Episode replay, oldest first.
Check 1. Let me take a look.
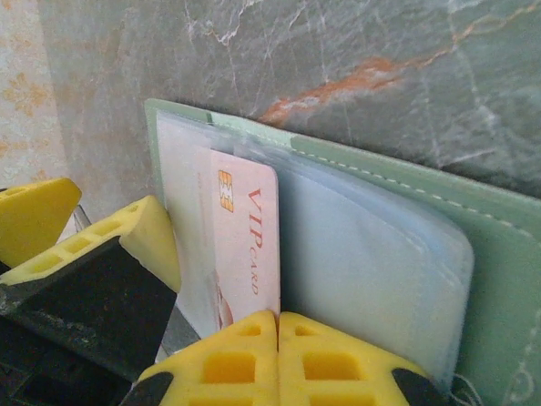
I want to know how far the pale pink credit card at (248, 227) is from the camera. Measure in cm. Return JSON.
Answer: {"estimate_cm": 10.1}
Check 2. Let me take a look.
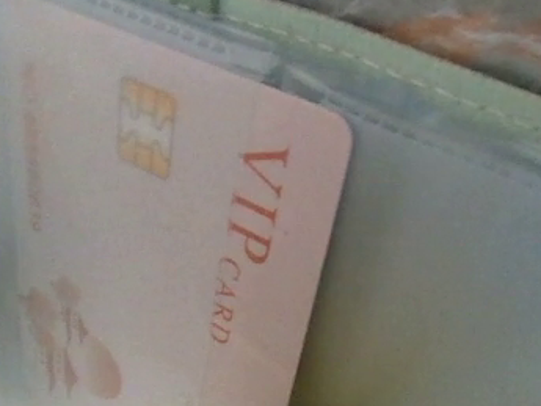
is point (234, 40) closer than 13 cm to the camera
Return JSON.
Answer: {"estimate": true}
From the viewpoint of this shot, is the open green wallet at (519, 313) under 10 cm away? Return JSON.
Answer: {"estimate": true}
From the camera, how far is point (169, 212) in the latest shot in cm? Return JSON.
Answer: {"estimate_cm": 9.1}
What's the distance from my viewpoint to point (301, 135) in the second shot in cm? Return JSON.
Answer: {"estimate_cm": 7.6}
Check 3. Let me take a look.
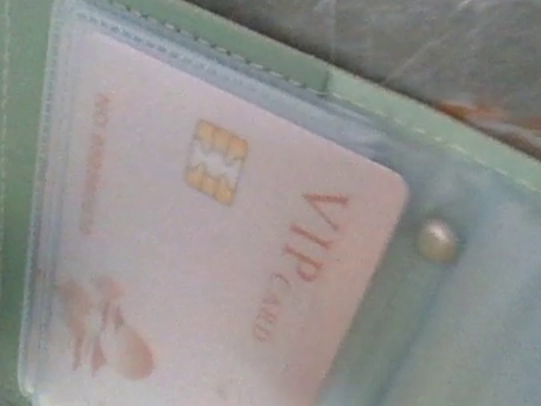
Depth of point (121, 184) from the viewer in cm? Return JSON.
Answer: {"estimate_cm": 11.0}
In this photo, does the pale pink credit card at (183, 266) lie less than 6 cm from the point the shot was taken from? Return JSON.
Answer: {"estimate": false}
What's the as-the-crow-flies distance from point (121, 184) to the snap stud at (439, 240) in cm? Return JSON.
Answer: {"estimate_cm": 5.6}
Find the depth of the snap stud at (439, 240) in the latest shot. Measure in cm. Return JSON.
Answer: {"estimate_cm": 8.8}
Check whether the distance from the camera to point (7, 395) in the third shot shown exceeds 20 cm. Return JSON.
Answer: {"estimate": false}
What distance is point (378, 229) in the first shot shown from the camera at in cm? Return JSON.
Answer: {"estimate_cm": 7.0}
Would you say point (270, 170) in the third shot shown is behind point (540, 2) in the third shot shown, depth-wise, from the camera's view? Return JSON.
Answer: {"estimate": true}
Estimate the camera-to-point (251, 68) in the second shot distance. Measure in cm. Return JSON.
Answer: {"estimate_cm": 7.7}
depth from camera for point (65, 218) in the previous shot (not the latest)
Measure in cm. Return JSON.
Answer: {"estimate_cm": 10.5}
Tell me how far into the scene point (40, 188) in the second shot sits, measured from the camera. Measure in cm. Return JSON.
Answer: {"estimate_cm": 10.5}
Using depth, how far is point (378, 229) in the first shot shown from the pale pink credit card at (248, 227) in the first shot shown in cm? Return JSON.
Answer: {"estimate_cm": 4.1}
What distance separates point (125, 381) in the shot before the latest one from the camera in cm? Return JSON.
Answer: {"estimate_cm": 11.2}
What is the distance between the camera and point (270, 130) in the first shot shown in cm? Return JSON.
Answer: {"estimate_cm": 9.6}
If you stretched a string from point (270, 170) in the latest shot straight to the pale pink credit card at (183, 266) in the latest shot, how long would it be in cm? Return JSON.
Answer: {"estimate_cm": 2.7}
